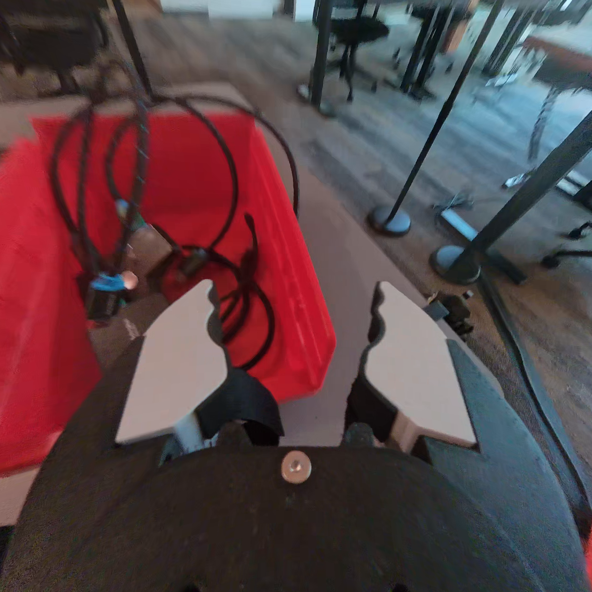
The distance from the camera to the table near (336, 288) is 28.4 cm.
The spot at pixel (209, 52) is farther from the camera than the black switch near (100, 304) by 241.1 cm.
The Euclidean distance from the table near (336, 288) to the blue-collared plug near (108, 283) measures 21.2 cm.
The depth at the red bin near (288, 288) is 21.4 cm.
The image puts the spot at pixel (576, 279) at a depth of 129.8 cm.
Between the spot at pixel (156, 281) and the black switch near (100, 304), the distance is 4.5 cm.
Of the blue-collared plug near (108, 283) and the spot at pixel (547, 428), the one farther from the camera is the spot at pixel (547, 428).
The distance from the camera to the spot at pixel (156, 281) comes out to 22.2 cm.
